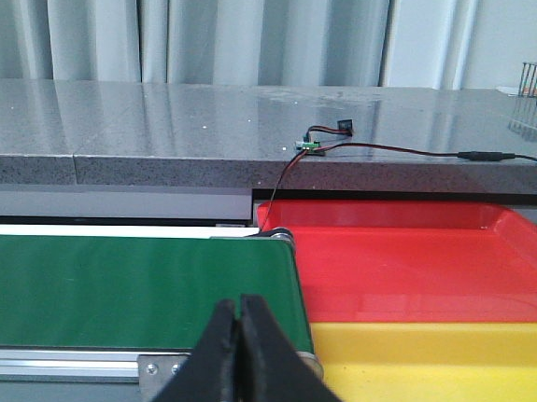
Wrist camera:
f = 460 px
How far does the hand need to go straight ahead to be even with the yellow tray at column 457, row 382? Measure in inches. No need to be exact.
7 in.
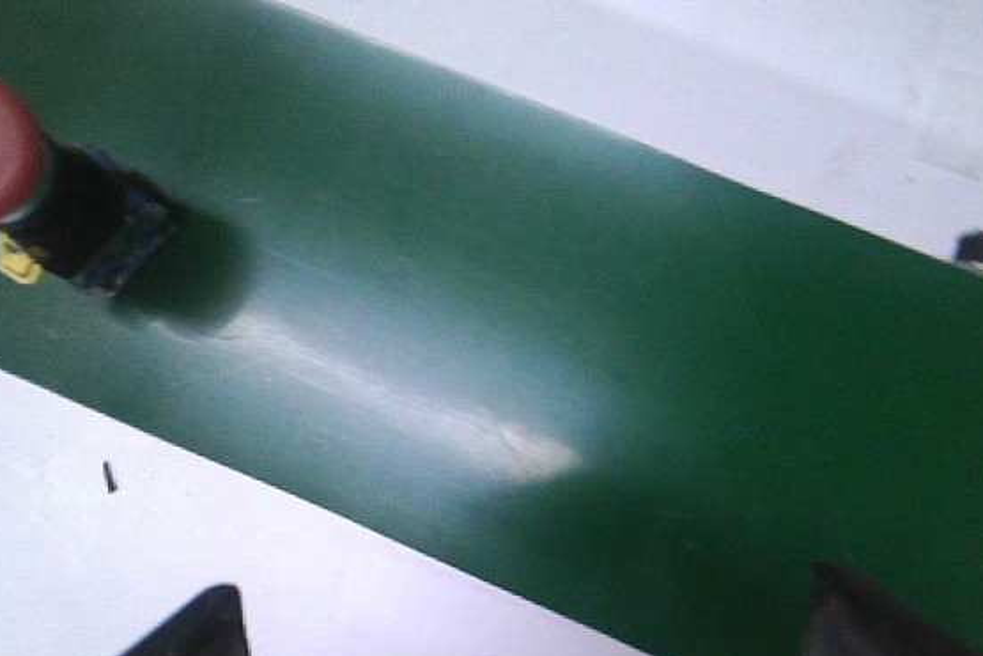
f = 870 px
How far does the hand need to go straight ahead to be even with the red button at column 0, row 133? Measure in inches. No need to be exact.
5 in.
